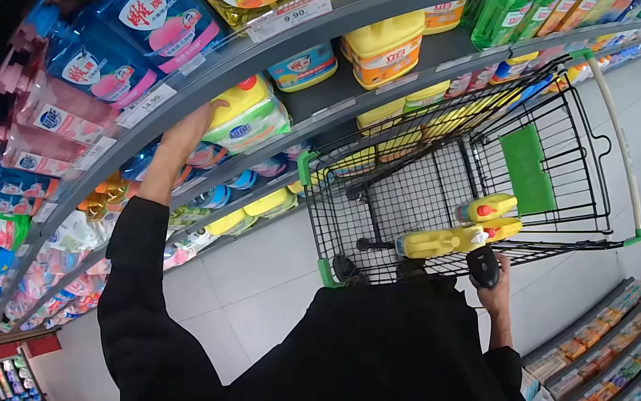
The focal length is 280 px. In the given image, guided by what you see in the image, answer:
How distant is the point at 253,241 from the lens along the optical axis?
1439mm

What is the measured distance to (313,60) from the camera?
1.717 ft

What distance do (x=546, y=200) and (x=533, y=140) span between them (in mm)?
184

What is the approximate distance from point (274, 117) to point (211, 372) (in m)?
0.44

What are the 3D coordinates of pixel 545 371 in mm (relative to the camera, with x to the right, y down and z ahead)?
(1126, 928, 926)

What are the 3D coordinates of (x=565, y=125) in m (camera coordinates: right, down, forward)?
(0.630, -0.198, 0.513)

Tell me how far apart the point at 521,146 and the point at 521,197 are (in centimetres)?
16.2

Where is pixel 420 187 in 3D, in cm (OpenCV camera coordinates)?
(35.4, -4.7, 96.2)

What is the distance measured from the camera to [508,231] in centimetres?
71.7

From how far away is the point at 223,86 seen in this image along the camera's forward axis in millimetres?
341

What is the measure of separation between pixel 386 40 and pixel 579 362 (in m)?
1.73

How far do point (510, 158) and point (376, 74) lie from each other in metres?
0.53

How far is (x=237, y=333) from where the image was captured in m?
1.51

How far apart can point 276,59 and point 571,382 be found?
1703mm

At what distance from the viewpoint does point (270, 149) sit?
0.68 meters

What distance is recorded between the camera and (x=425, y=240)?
29.23 inches

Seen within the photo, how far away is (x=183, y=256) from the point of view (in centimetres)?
137.9

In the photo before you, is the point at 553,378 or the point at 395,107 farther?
the point at 553,378

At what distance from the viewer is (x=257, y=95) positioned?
1.511 feet
